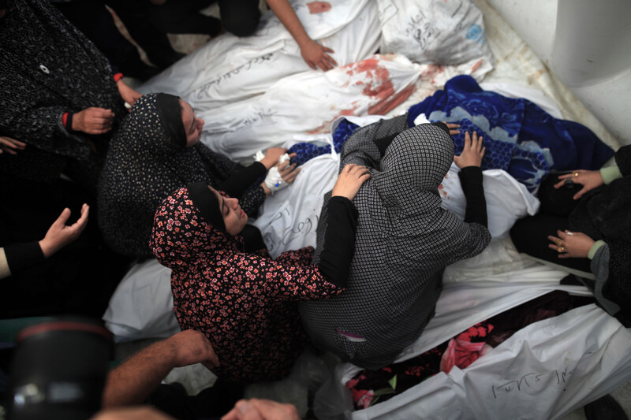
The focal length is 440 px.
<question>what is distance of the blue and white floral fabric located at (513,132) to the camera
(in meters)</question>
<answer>From the lens, the blue and white floral fabric located at (513,132) is about 1.764 m away.</answer>
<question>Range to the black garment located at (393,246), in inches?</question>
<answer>In this image, the depth of the black garment located at (393,246) is roughly 53.6 in.</answer>
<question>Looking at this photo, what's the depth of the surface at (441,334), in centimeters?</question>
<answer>The camera is separated from the surface at (441,334) by 173.3 cm.</answer>
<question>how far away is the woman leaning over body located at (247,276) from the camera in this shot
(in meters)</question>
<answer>Relative to the camera, the woman leaning over body located at (247,276) sits at a depth of 1.380 m.</answer>
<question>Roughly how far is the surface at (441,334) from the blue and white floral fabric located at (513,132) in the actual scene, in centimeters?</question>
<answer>Measured point to point, the surface at (441,334) and the blue and white floral fabric located at (513,132) are 86.2 cm apart.</answer>
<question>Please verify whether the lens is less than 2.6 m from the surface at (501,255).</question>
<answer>Yes.</answer>
